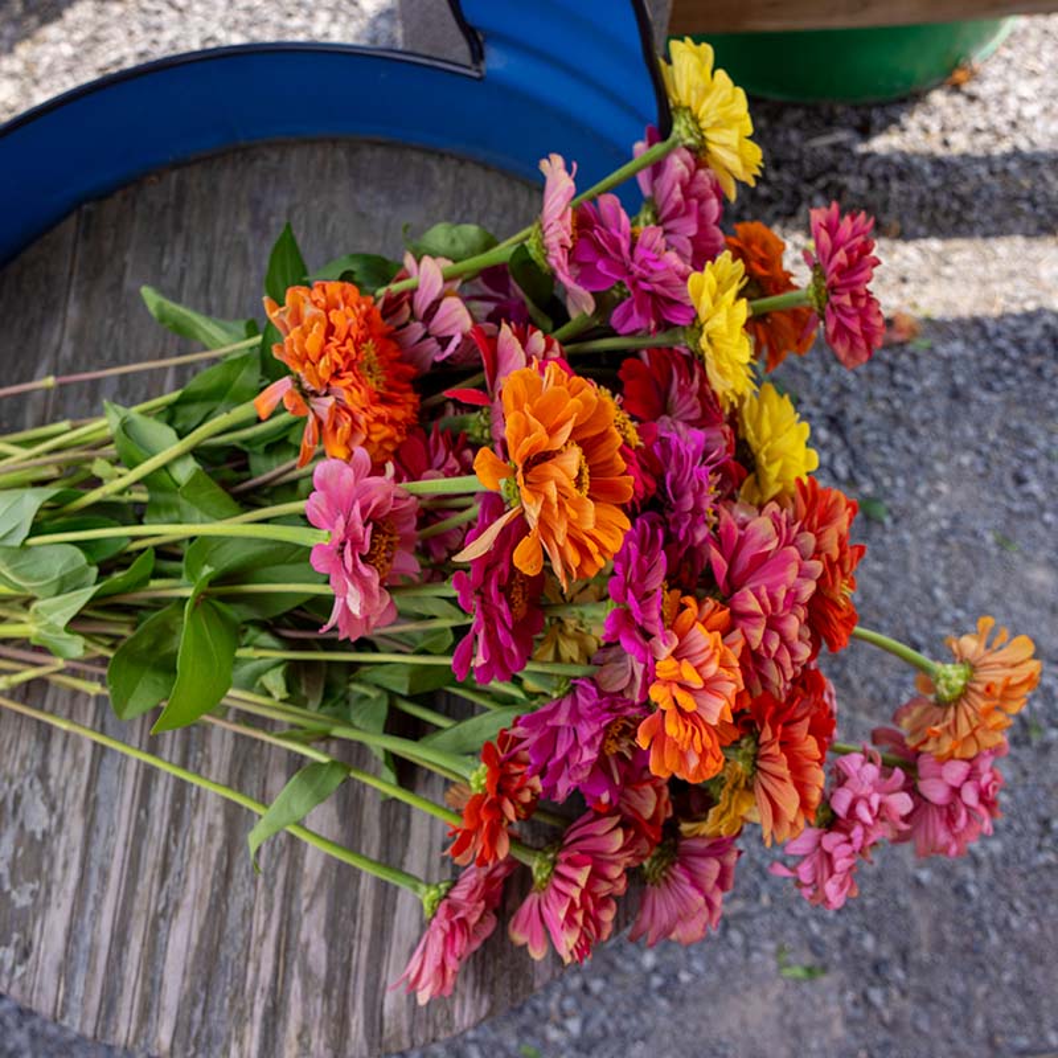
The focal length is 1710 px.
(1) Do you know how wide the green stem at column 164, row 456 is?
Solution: 0.6 centimetres
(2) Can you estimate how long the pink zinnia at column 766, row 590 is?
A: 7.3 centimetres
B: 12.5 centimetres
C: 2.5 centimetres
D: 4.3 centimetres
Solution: A
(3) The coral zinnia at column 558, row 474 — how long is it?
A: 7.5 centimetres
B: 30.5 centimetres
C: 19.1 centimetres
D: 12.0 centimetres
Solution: A
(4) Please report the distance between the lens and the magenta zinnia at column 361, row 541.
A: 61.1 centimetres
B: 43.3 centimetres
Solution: A
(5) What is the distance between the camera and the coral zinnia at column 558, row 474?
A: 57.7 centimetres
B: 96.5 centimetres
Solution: A
